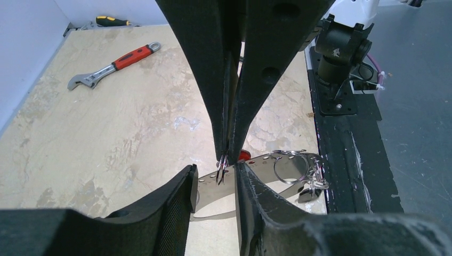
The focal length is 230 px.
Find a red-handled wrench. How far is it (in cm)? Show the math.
Location: (88, 79)
Edge pixels: (68, 89), (158, 49)
Span in pixels = √((158 - 68)² + (89 - 49)²) = 98 px
Actual span ≈ 25.1 cm
Depth = focal length × actual span / span in pixels = 230 × 25.1 / 98 = 58.9 cm
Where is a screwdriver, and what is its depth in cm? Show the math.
Location: (104, 21)
Edge pixels: (96, 21), (129, 21)
Span in pixels = 129 - 96 = 33 px
Actual span ≈ 10.3 cm
Depth = focal length × actual span / span in pixels = 230 × 10.3 / 33 = 71.8 cm
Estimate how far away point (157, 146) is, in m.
0.468
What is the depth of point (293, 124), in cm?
46.3
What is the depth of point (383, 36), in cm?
55.5
